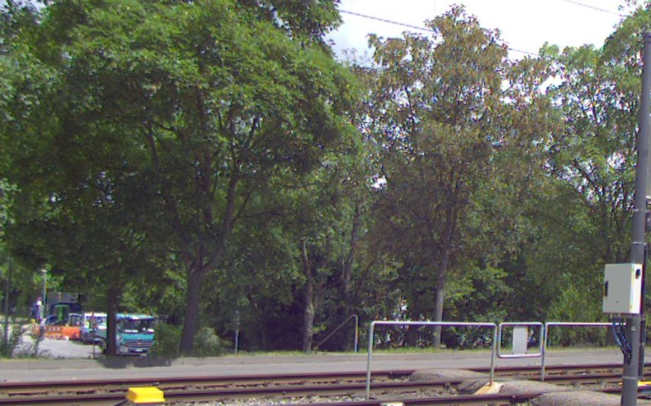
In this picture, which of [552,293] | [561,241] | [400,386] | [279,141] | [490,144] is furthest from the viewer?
[552,293]

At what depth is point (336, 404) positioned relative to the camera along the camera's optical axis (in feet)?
31.3

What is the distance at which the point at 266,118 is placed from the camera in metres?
17.8

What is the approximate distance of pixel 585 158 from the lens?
903 inches

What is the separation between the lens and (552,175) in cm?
2449

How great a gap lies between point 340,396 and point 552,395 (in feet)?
10.0

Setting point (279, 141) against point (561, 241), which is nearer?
point (279, 141)

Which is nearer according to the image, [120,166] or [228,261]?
[120,166]

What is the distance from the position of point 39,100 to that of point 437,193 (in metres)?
11.5

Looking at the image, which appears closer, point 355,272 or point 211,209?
point 211,209

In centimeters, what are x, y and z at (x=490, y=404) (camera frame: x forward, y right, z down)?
(1035, 220, 257)

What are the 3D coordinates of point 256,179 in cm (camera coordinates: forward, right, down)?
(1878, -156, -50)

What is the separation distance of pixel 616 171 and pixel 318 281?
16496 mm

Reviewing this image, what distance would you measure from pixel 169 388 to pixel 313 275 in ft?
81.9

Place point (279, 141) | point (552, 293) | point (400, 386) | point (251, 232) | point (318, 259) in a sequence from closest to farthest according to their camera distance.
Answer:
point (400, 386) → point (279, 141) → point (251, 232) → point (318, 259) → point (552, 293)

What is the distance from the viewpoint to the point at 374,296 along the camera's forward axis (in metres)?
44.3

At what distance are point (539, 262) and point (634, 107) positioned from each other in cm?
1641

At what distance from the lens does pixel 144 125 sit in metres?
17.7

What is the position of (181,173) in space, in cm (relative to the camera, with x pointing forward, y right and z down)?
(1721, -300, -56)

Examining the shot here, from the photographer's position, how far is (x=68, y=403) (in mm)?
9565

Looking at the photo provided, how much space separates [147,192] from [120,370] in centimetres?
386

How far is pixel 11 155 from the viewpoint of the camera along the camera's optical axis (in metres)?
17.6

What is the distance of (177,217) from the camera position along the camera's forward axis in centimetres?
1934
